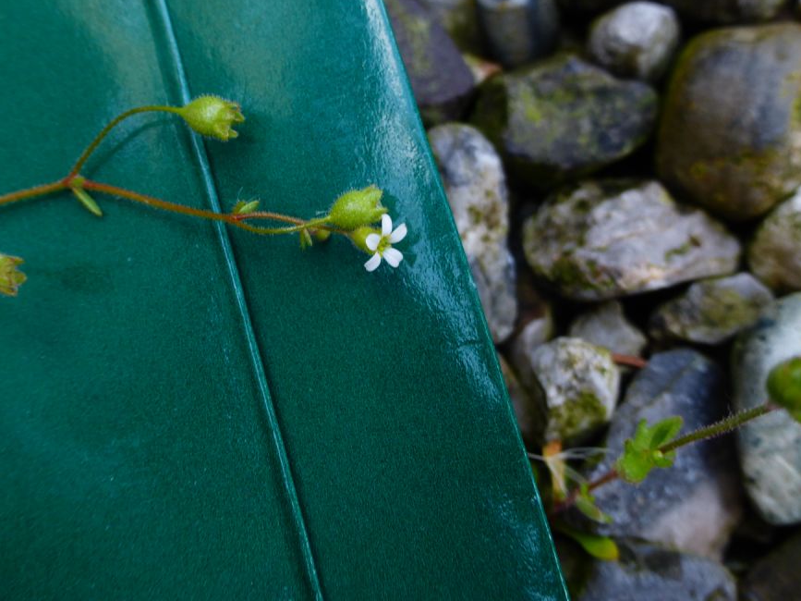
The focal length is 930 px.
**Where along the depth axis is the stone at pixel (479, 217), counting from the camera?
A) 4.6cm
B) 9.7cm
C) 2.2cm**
B

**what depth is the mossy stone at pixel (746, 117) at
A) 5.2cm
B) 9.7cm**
B

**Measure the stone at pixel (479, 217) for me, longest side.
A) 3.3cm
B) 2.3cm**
B

